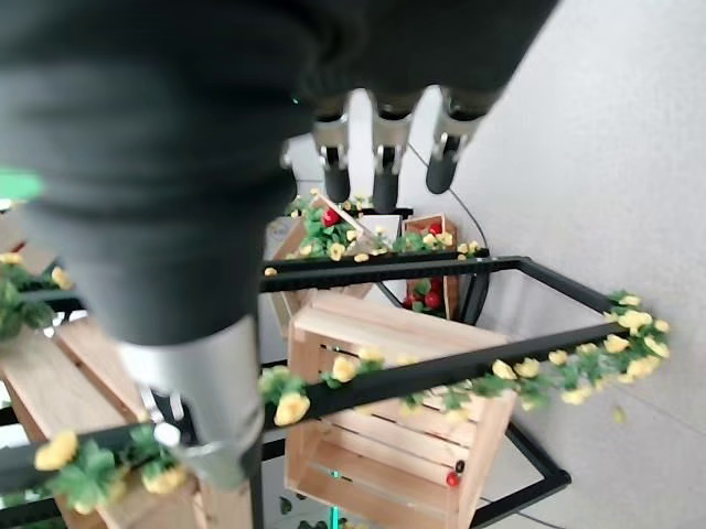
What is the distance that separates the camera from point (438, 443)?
766 mm

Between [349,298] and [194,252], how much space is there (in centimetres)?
62.6

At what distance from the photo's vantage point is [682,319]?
60.6 cm

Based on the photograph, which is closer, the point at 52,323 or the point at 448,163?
the point at 448,163

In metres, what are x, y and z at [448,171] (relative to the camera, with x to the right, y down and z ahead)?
(0.055, -0.054, 0.169)

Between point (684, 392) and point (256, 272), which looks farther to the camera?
point (684, 392)

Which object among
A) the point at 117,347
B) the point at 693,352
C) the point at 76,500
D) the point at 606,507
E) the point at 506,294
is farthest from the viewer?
the point at 506,294

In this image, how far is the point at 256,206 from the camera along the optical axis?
0.063 metres

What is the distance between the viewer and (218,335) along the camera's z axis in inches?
2.94

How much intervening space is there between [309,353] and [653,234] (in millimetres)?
686

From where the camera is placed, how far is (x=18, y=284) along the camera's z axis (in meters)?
0.596

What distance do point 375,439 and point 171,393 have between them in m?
0.823

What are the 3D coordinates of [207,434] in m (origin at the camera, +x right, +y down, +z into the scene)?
(-0.034, 0.041, 0.094)

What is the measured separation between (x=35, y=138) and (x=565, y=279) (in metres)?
0.923

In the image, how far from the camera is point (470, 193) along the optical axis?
44.24 inches

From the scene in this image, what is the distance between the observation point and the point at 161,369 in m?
0.076

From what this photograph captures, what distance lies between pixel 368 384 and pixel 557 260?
66.6 cm

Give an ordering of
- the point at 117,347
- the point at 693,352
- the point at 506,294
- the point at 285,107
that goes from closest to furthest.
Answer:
1. the point at 285,107
2. the point at 117,347
3. the point at 693,352
4. the point at 506,294

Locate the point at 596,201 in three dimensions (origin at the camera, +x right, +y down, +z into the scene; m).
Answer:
(0.556, -0.173, 0.745)

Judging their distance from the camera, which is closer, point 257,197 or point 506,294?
point 257,197

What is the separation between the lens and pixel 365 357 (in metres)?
0.456

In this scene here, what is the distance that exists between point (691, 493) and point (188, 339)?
3.014 ft

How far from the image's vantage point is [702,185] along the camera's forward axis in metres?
0.574
